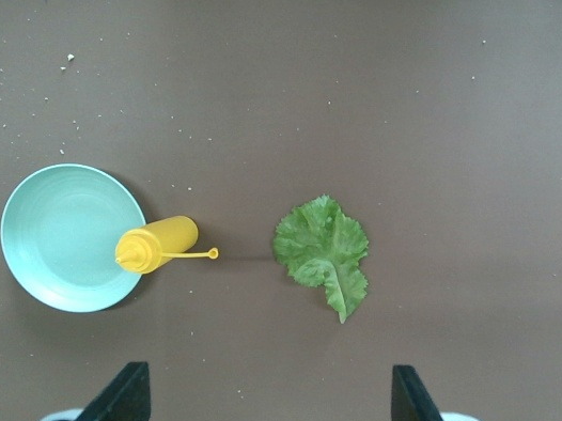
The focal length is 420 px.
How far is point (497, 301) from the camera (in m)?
0.56
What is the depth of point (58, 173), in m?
0.53
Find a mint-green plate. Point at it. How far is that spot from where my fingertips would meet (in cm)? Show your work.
Where the fingertips would meet: pixel (274, 374), depth ≈ 16.4 cm
Mint-green plate: pixel (55, 234), depth ≈ 56.1 cm
Forward = object depth - fingertip depth = 56.1 - 16.4 = 39.7 cm
Right of the fingertips ≈ -32.6 cm
Down from the fingertips ≈ -4.6 cm
Distance = √(forward² + right² + down²) = √(39.7² + (-32.6)² + (-4.6)²) = 51.6 cm
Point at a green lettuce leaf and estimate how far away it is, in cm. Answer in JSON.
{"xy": [323, 248], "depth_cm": 54.9}
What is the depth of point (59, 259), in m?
0.56
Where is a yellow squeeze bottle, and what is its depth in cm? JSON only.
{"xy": [157, 244], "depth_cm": 41.4}
